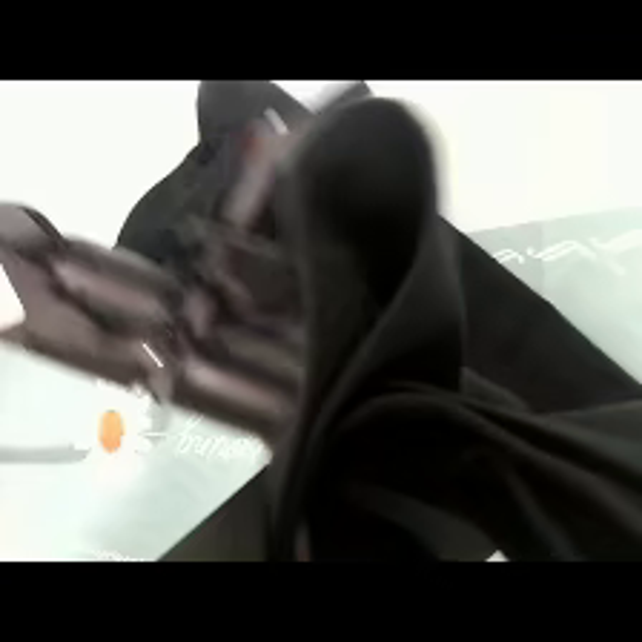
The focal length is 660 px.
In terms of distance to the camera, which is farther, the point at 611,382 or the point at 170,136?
the point at 170,136

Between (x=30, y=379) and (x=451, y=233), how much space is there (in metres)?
0.505

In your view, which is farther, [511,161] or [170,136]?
[170,136]

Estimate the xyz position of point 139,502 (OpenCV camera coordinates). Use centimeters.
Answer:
(-12.5, 13.1, 58.6)

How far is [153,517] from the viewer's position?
57.2 centimetres

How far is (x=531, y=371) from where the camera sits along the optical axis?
0.361 meters

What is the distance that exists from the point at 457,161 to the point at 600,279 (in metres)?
0.119

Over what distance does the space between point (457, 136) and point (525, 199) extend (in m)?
0.066

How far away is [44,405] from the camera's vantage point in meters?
0.698

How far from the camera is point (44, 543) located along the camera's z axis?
0.677 metres

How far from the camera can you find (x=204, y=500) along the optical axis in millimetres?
532

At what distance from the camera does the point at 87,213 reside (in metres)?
0.679

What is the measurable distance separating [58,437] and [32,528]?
10.5 centimetres

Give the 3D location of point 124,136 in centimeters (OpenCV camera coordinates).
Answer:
(-15.1, -21.7, 64.6)

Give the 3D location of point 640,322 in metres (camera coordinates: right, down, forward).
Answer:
(0.186, -0.018, 0.339)

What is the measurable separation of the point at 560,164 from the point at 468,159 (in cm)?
5.7

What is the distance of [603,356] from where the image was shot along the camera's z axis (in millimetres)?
347

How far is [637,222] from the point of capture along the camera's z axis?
34.7cm

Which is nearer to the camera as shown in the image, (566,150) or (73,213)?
(566,150)

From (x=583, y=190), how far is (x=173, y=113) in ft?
1.243

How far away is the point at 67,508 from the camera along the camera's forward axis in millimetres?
657
